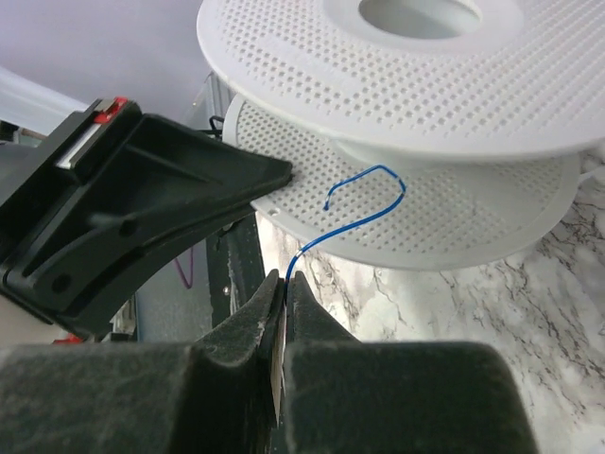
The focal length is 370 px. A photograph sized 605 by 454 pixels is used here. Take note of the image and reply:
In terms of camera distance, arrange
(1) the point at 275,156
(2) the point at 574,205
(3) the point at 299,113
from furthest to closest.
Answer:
(2) the point at 574,205
(1) the point at 275,156
(3) the point at 299,113

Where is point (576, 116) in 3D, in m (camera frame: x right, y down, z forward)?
(0.083, -0.035, 0.112)

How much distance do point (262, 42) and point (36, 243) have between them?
117 mm

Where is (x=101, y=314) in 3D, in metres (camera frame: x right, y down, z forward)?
(-0.092, 0.038, 0.165)

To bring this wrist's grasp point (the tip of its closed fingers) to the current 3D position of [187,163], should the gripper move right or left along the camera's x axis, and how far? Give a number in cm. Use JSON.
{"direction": "left", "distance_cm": 5.2}

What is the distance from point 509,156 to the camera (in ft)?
0.346

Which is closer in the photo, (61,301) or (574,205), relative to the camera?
(61,301)

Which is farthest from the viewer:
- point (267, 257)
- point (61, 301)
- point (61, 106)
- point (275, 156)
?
point (61, 106)

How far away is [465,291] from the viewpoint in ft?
0.841

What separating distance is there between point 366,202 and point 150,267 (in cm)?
10.7

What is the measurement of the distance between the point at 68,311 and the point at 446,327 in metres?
0.229

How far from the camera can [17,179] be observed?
0.481ft

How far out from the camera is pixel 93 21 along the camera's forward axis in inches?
24.45

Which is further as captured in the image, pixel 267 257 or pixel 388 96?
pixel 267 257

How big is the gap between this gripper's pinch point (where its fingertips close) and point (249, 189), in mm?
50

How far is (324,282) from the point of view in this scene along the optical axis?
365mm

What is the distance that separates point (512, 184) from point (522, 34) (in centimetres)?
6.5

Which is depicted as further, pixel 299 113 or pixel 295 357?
pixel 299 113

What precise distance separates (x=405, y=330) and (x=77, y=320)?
22.0 cm

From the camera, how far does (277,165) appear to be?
182 mm

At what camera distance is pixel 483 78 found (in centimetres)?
12.5

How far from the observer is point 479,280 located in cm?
25.1

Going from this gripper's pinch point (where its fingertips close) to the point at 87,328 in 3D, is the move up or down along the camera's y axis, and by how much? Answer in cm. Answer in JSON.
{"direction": "down", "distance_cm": 2.4}

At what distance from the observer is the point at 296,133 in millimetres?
203

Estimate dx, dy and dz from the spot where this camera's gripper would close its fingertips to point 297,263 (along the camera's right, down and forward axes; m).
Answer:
(-0.003, 0.017, 0.255)

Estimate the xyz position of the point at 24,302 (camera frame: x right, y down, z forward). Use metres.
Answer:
(-0.111, 0.028, 0.144)

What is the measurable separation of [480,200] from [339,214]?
0.065 m
